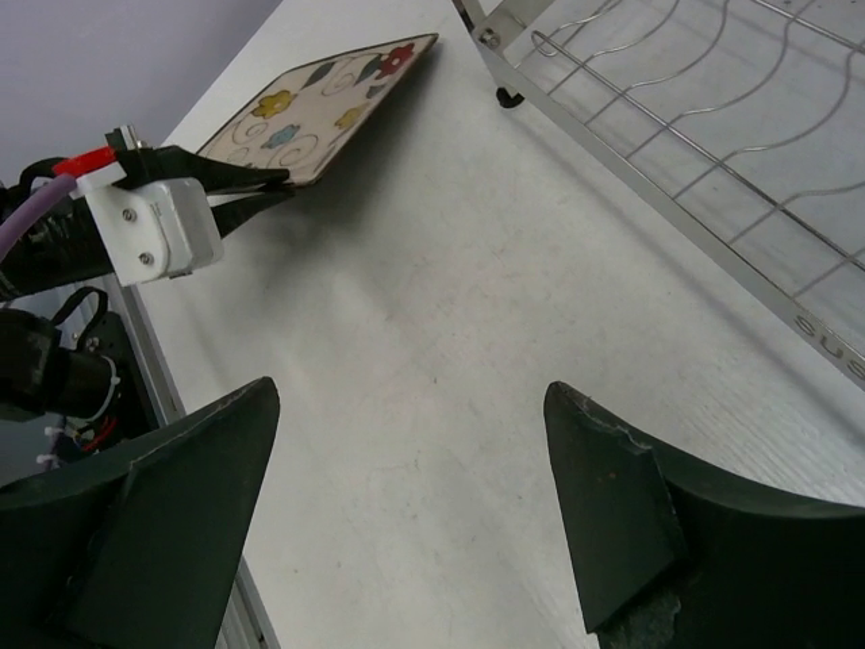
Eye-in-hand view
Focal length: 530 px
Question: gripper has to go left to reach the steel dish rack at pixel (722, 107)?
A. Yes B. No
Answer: B. No

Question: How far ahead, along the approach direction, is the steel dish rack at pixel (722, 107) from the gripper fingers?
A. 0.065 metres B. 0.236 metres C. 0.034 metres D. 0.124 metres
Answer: B. 0.236 metres

